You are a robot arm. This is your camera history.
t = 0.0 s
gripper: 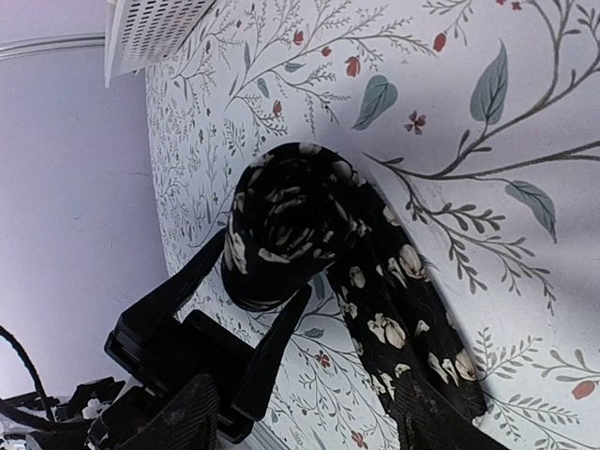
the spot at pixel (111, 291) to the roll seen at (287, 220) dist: 0.740 metres
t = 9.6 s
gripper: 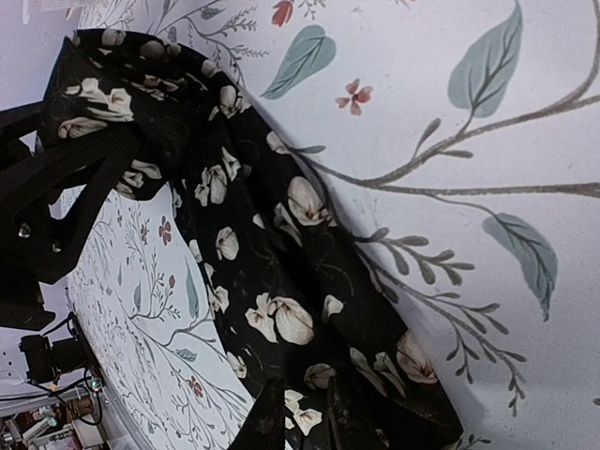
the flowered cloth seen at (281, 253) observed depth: 0.098 metres
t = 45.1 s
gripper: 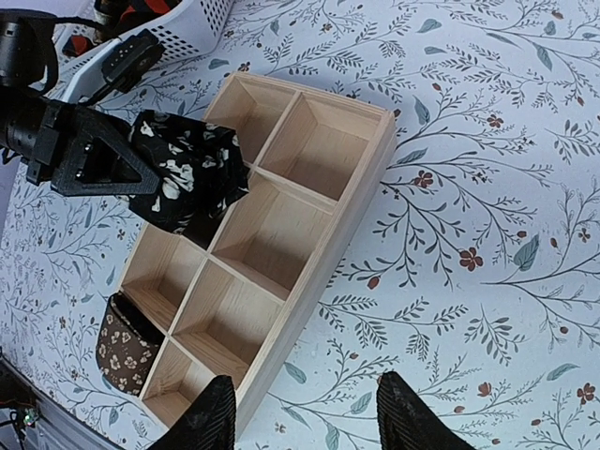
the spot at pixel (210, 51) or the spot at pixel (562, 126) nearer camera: The spot at pixel (562, 126)
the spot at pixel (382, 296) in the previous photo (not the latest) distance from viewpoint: 0.082 metres
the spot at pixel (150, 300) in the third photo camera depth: 0.268 metres
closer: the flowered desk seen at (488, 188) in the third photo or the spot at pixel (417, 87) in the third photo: The flowered desk seen at (488, 188) in the third photo
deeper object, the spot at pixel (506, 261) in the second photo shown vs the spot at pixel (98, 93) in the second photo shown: The spot at pixel (98, 93) in the second photo shown
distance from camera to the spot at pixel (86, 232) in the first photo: 0.655 metres
